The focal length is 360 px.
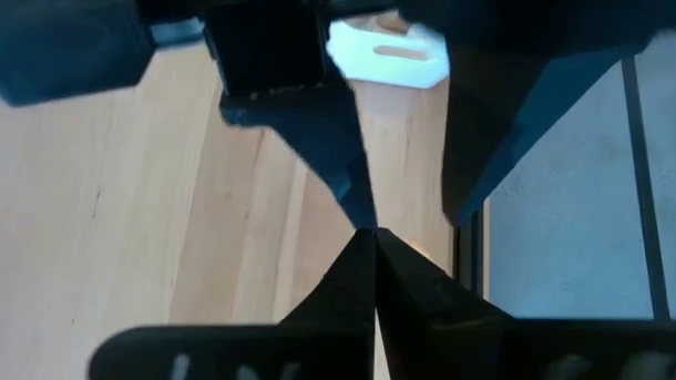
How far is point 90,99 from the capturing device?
0.307 m

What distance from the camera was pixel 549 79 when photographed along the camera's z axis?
0.326 feet

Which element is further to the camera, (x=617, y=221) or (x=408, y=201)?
(x=617, y=221)

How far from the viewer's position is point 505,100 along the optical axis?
10.9 cm

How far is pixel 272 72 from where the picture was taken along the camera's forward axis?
3.32 inches

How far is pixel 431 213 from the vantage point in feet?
1.134

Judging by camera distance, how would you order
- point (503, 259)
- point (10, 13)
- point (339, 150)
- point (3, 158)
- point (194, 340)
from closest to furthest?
point (194, 340)
point (10, 13)
point (339, 150)
point (3, 158)
point (503, 259)

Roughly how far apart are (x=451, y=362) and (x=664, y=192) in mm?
1837

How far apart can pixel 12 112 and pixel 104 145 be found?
77 millimetres

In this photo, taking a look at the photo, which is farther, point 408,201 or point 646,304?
point 646,304

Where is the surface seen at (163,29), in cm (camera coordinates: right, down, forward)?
(-3.6, -3.3, 7.3)

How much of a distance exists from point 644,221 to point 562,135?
448mm

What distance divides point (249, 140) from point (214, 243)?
97mm

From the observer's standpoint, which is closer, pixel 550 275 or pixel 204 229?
pixel 204 229

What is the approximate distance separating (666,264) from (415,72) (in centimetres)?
156.9

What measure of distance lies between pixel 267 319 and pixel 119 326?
11.4 cm

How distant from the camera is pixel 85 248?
0.927ft

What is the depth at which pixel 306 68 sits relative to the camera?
0.281ft

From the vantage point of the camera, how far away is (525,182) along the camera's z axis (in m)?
1.291

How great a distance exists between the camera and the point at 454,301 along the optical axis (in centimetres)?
6.3

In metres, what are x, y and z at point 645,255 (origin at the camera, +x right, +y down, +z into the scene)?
(1.144, 0.243, 1.322)

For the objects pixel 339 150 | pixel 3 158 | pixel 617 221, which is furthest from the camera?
pixel 617 221

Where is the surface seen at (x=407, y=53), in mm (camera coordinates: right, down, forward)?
(60, -117, 307)
